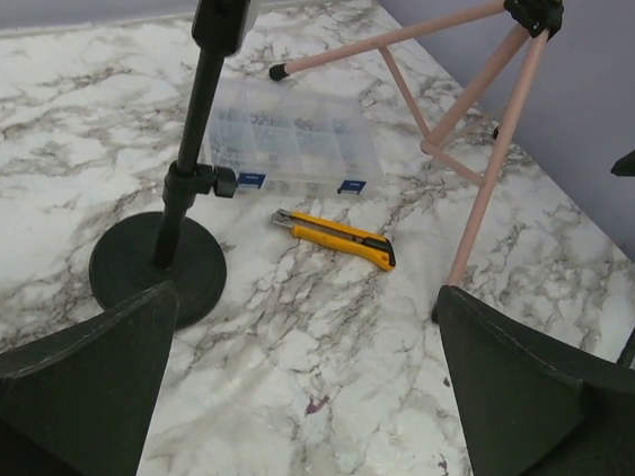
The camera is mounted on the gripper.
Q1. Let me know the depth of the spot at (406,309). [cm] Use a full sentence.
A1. The distance from the camera to the spot at (406,309) is 48 cm.

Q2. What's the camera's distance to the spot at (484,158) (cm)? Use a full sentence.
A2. The spot at (484,158) has a depth from the camera of 69 cm.

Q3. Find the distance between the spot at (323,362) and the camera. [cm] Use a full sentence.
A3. The z-distance from the camera to the spot at (323,362) is 41 cm.

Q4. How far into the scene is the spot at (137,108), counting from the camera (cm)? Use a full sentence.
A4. From where the picture was taken, the spot at (137,108) is about 49 cm away.

